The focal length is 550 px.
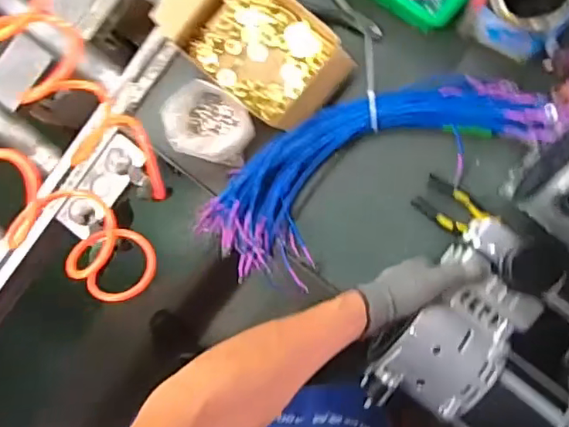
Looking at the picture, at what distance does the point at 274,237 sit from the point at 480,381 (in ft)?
0.99

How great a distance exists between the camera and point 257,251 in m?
0.71

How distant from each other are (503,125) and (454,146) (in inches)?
2.43

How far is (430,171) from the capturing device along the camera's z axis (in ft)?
2.32

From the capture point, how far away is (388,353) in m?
0.61

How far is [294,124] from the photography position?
0.70 metres

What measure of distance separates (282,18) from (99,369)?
1.07 m

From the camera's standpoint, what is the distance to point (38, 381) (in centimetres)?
132.0

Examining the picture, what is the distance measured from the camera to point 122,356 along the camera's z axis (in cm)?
145.7

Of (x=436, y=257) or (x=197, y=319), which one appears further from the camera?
(x=197, y=319)

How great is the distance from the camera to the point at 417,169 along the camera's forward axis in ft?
2.34

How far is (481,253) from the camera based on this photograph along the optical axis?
1.969 feet

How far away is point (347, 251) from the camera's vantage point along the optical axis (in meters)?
0.73

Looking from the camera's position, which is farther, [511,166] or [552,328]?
[552,328]

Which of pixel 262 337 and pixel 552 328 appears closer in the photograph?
pixel 262 337

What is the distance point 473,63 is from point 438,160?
0.454 ft

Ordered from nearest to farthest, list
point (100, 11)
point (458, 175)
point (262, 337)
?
point (262, 337)
point (458, 175)
point (100, 11)

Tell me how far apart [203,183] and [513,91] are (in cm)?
41.1

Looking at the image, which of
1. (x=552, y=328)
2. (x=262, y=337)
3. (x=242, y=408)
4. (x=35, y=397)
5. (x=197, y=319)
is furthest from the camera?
(x=197, y=319)

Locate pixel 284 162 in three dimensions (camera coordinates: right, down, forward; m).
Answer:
(0.001, -0.065, 0.705)

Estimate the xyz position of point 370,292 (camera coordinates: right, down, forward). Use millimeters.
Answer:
(90, 82, 575)

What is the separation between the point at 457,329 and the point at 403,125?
10.27 inches

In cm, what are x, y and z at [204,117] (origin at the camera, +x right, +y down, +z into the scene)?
(-10.6, -12.8, 73.9)
